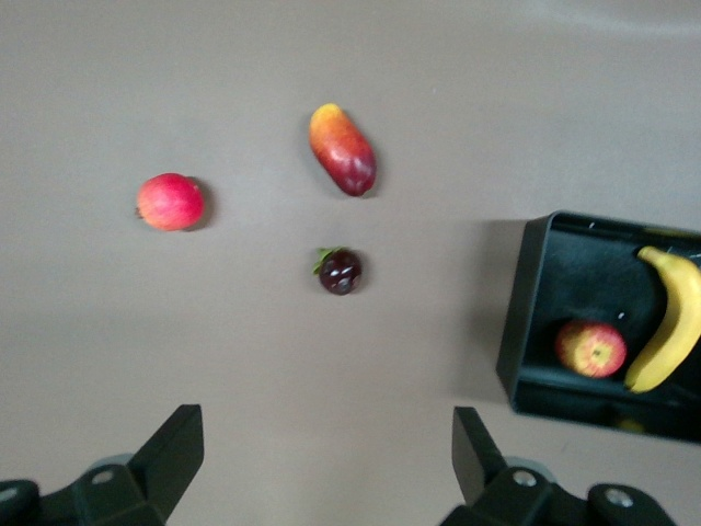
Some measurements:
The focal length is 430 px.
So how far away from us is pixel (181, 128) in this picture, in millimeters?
583

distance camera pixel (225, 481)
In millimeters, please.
644

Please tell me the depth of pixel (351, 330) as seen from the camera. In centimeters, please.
60.0

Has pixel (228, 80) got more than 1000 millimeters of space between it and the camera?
No.

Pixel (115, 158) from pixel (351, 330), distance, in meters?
0.411

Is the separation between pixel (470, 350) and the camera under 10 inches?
No.

